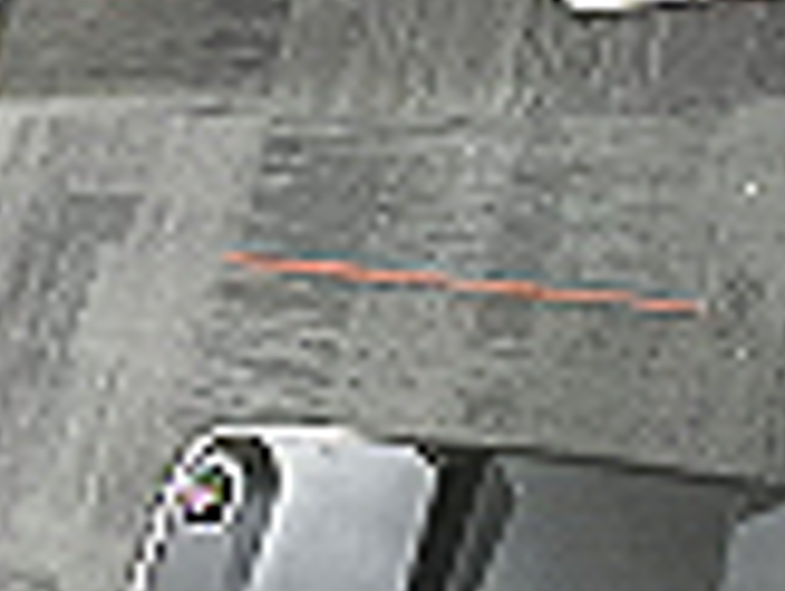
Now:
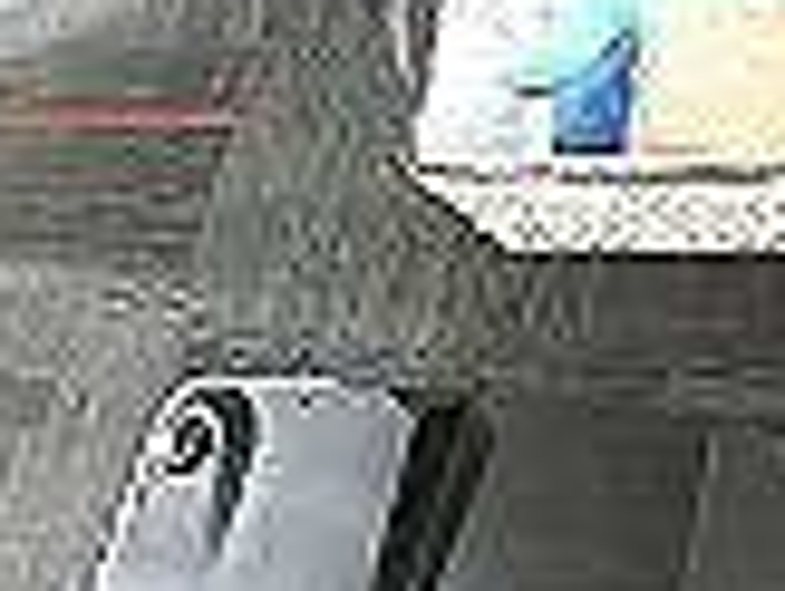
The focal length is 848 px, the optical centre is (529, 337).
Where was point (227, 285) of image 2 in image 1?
[307, 84]
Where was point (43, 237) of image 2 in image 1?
[127, 69]
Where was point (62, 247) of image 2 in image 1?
[146, 74]
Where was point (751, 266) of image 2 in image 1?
out of view
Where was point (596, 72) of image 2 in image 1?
out of view
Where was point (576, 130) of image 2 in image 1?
out of view
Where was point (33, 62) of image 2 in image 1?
out of view
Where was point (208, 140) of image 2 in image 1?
out of view
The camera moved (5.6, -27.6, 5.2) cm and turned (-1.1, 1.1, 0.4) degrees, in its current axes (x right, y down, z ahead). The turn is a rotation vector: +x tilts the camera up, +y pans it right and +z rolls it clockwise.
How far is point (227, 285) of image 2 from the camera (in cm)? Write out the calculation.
In image 1: (307, 84)
Lens distortion: small
Without the rotation = (307, 84) rotated by (1.1, -1.1, -0.4) degrees = (286, 66)
Shift in y = 66 - 285 = -219 px
Pixels from centre = 66 - 337 = -271 px
Depth = (focal length × move down - pixels from centre × move ahead) / shift = (848 × (-27.6) - (-271) × 5.2) / (-219) = (-23404.8 - (-1409.2)) / (-219) = -21995.6 / (-219) = 100.4 cm
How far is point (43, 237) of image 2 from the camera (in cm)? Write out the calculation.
In image 1: (127, 69)
Lens distortion: small
Without the rotation = (127, 69) rotated by (1.1, -1.1, -0.4) degrees = (102, 51)
Shift in y = 51 - 237 = -186 px
Pixels from centre = 51 - 337 = -286 px
Depth = (focal length × move down - pixels from centre × move ahead) / shift = (848 × (-27.6) - (-286) × 5.2) / (-186) = (-23404.8 - (-1487.2)) / (-186) = -21917.6 / (-186) = 117.8 cm
